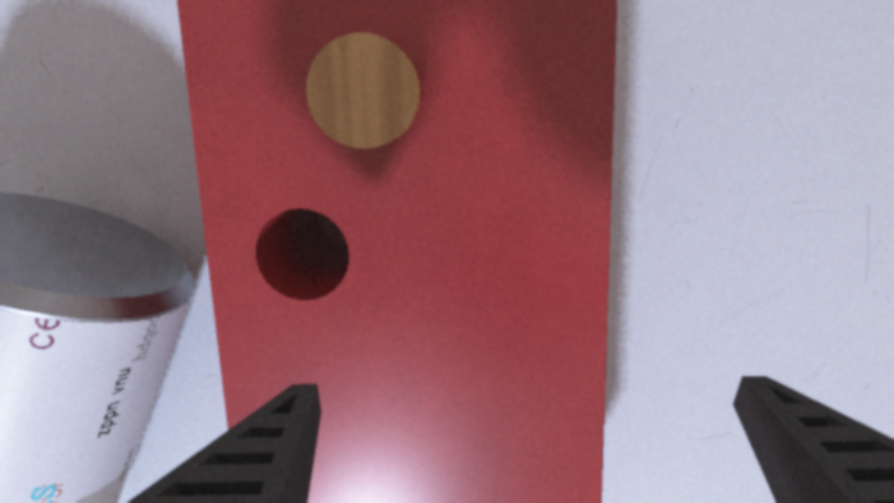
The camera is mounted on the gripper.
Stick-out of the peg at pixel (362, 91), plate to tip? 0.7 cm
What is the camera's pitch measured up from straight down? 13°
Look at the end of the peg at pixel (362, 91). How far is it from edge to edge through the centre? 2.4 cm
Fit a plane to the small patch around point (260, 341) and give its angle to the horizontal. 0°
